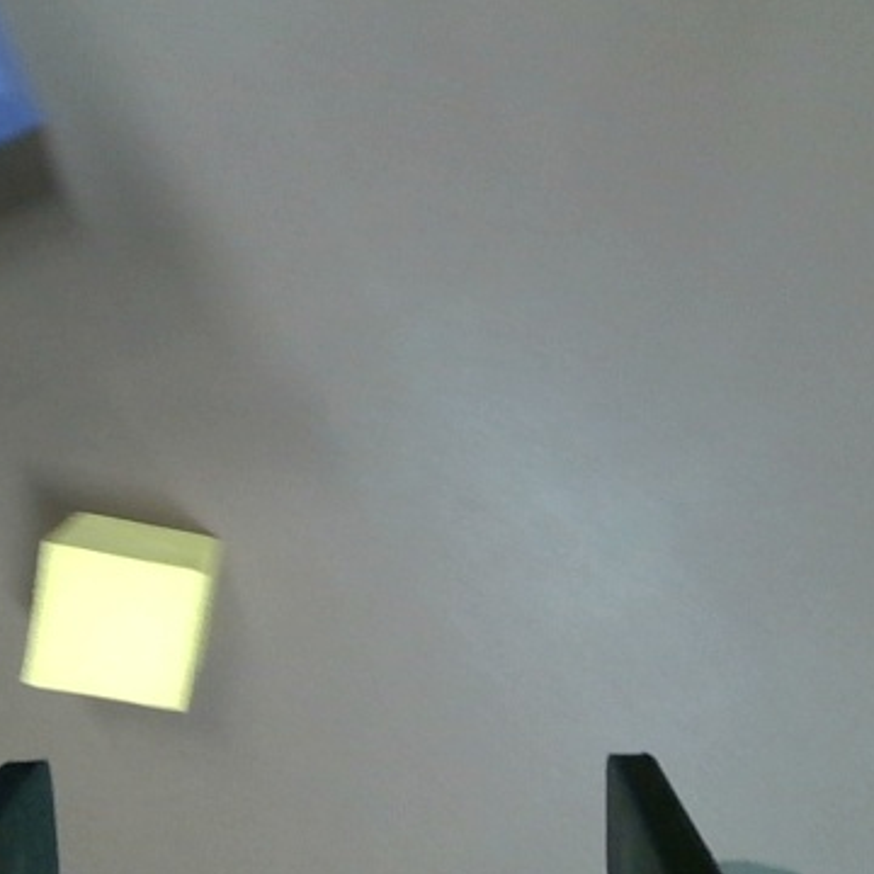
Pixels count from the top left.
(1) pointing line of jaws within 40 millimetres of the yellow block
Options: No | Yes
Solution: No
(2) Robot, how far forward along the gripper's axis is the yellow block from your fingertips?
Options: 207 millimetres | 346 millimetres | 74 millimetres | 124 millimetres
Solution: 207 millimetres
